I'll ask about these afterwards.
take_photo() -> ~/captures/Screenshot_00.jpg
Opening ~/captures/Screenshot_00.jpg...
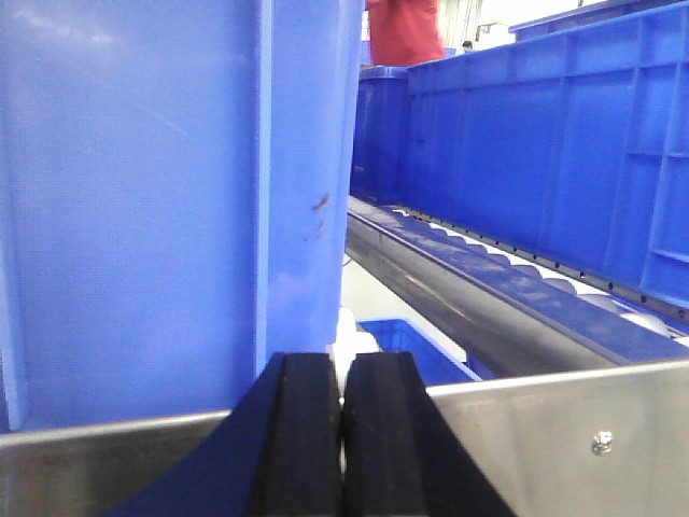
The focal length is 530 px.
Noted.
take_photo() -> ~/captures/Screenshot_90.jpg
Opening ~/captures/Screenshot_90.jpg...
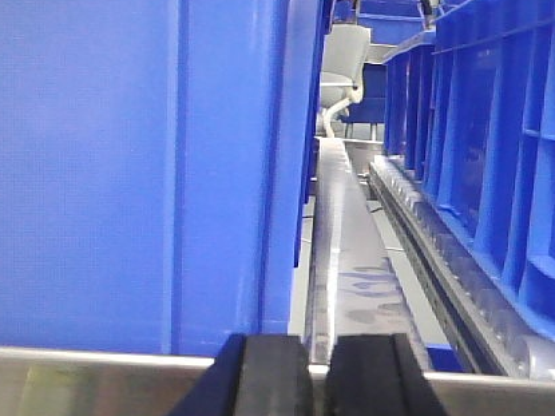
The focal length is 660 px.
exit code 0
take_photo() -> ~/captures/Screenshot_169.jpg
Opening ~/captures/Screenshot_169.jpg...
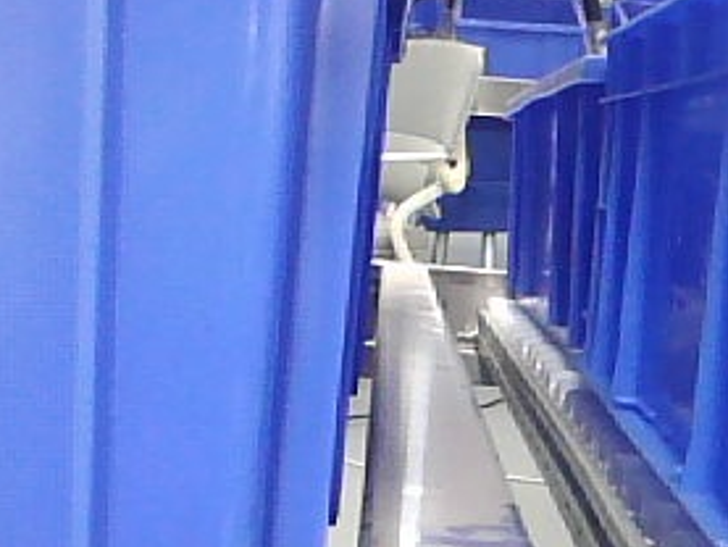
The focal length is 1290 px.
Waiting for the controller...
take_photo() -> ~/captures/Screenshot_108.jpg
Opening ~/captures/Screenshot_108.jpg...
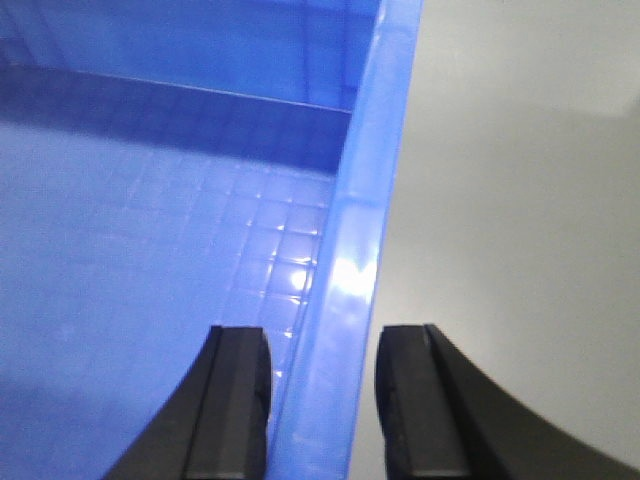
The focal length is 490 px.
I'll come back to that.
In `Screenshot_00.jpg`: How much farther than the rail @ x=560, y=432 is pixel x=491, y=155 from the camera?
29.5 centimeters
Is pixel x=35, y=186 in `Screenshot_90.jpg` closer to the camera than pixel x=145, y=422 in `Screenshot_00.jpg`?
no
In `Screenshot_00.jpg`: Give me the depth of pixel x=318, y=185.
18.3 centimeters
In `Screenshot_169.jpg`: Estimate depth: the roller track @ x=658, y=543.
40.3 centimeters
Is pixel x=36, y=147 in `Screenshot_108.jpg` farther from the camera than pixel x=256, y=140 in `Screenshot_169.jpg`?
yes
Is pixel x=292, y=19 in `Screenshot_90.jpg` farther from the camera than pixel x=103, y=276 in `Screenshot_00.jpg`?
yes
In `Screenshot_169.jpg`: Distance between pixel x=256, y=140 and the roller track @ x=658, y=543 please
24.5 centimeters
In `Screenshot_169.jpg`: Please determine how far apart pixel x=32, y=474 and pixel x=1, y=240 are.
3.9 centimeters
